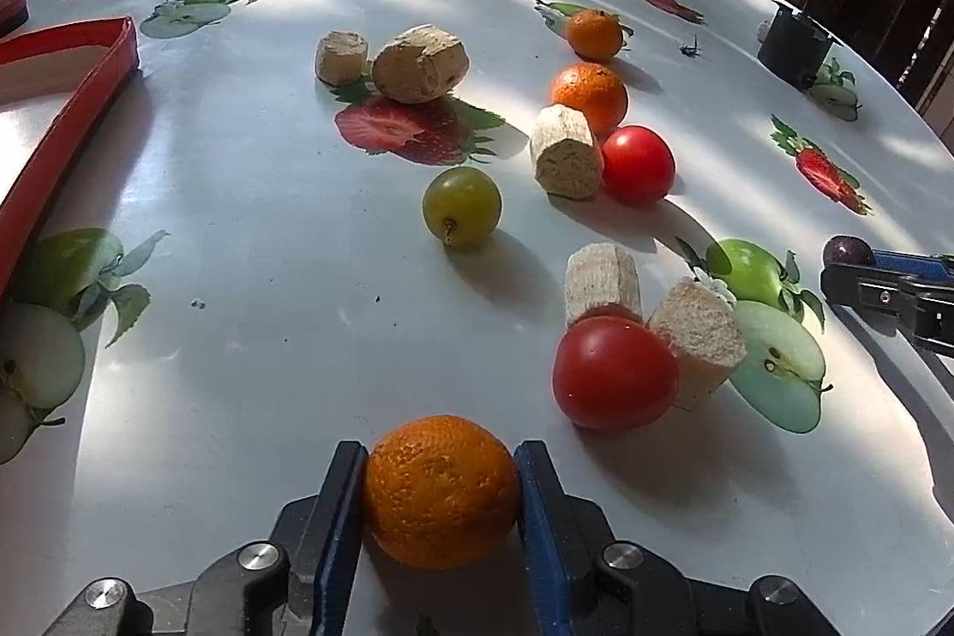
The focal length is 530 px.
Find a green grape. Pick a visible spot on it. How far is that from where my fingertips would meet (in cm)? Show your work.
Where the fingertips would meet: at (437, 457), depth: about 13.1 cm
Green grape: at (463, 204), depth: about 16.3 cm
Ahead = object depth - fingertip depth = 16.3 - 13.1 = 3.2 cm
Right of the fingertips: about 0.8 cm
Down from the fingertips: about -7.1 cm
Straight-line distance = sqrt(ahead^2 + right^2 + down^2) = sqrt(3.2^2 + 0.8^2 + (-7.1)^2) = 7.8 cm
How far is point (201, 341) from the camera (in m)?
0.145
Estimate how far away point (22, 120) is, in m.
0.195
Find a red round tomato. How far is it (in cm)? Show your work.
Pixel: (615, 378)
Edge pixels: (609, 430), (622, 318)
Size in pixels = sqrt((622 - 609)^2 + (430 - 318)^2) = 113 px
Actual size: about 2.9 cm
Distance from the camera = focal length * actual size / size in pixels = 530 * 2.9 / 113 = 13.6 cm
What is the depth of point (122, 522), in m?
0.110
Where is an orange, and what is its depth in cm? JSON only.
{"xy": [439, 498], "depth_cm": 9.9}
